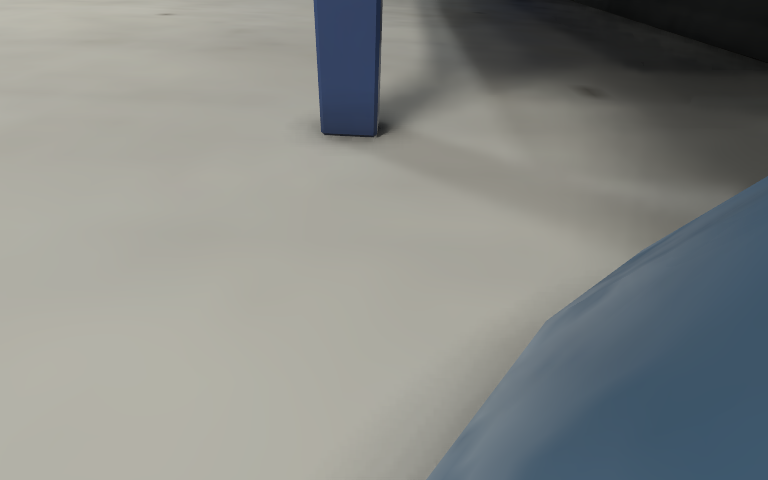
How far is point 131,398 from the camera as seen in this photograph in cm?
14.9

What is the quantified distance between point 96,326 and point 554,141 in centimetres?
36.5

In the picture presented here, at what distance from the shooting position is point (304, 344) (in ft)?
0.57

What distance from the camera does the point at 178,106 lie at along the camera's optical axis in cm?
40.8

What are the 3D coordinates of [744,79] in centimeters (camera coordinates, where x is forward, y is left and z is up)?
(59.2, -52.9, 23.5)

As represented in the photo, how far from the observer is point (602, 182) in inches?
12.05

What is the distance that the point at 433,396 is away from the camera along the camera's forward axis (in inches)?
6.09

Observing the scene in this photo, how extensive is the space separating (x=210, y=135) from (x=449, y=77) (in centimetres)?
32.9

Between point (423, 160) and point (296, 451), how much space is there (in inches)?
9.50

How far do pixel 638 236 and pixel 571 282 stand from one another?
0.241ft

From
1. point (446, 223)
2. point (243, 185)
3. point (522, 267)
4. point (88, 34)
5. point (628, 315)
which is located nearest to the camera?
point (628, 315)

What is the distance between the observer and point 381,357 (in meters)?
0.17

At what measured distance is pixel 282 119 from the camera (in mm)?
389

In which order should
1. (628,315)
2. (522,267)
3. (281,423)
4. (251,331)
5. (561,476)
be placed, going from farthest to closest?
(522,267)
(251,331)
(281,423)
(628,315)
(561,476)

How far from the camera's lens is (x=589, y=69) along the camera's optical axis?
1.993ft

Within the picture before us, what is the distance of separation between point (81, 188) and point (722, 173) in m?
0.48

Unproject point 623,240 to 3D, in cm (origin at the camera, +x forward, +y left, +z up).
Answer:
(24.4, -14.5, 0.0)

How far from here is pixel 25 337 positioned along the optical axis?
170mm

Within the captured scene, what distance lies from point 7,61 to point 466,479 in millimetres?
732

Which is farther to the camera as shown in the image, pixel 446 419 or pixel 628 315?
pixel 446 419

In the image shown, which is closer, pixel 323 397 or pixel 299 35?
pixel 323 397

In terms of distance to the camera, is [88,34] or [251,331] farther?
[88,34]

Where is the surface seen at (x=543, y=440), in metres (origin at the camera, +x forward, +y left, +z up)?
(0.053, -0.021, -0.026)
